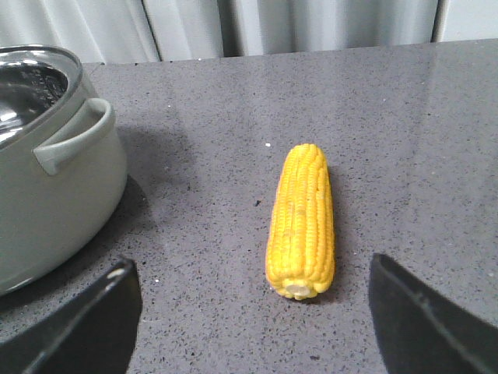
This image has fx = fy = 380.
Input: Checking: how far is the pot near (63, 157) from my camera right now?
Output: Looks like 28.1 centimeters.
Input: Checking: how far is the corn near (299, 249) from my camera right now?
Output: Looks like 27.2 centimeters.
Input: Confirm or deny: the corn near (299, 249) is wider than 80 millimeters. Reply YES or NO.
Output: NO
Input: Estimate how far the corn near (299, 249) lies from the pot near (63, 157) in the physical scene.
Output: Close to 18.5 centimeters.
